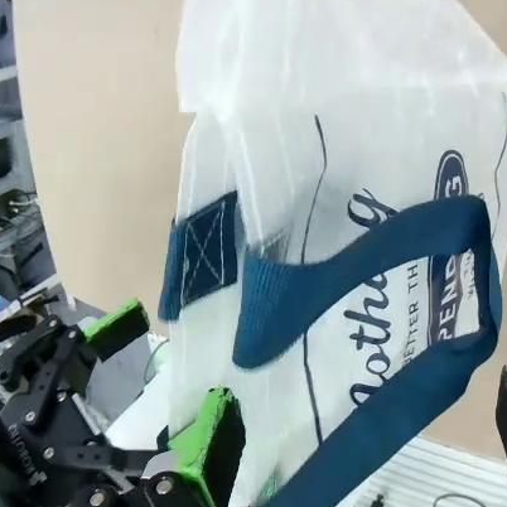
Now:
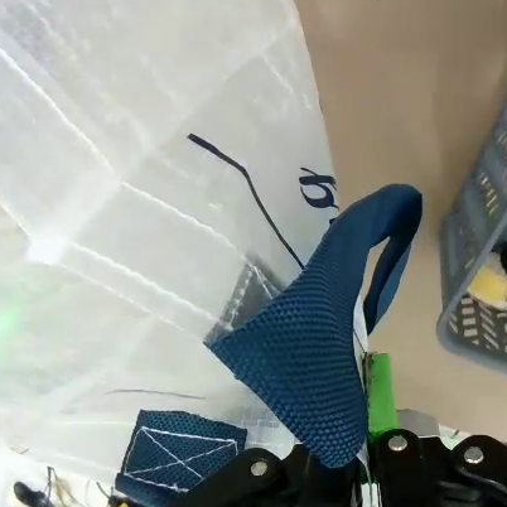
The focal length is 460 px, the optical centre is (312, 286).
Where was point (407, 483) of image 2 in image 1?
on the gripper
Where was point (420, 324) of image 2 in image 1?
out of view
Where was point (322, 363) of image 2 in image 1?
on the gripper
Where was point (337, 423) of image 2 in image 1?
on the gripper
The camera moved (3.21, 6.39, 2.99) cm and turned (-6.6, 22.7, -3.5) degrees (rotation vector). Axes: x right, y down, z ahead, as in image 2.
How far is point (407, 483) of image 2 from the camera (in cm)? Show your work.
Same point in image 1: it moves with the camera, so can't triangulate
Estimated depth ≈ 8.7 cm
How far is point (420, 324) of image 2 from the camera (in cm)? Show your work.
Same point in image 1: out of view, so can't triangulate
Estimated depth ≈ 43.5 cm
